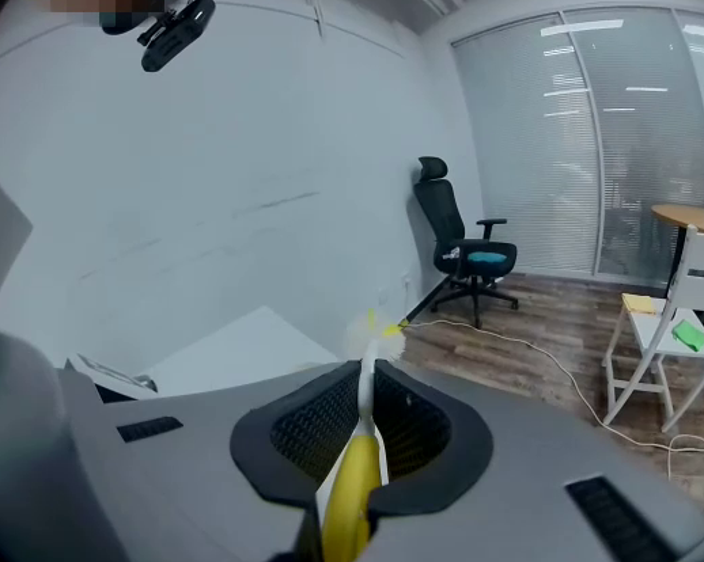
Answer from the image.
Q1. How far off is the point at <261, 110> from whoever took this picture? Tell me briefly.
A1. Somewhere near 66.8 cm.

Q2. dist the point at <317, 242> to the point at <378, 242>? Tell me briefly.
A2. The distance is about 43.5 cm.

Q3. Compared with the point at <378, 242>, is the point at <204, 257> farther from the camera? (yes/no)
A3. no

Q4. Verify: the point at <465, 181> has smaller depth from the camera than the point at <317, 242>. (yes/no)
A4. no

Q5. camera to the point at <381, 221> distance pls
Tell me briefly.
A5. Around 123.4 cm.

Q6. I'm wondering how far the point at <534, 135> is from the point at <204, 257>. Tell me briefly.
A6. It comes to 241.8 cm.

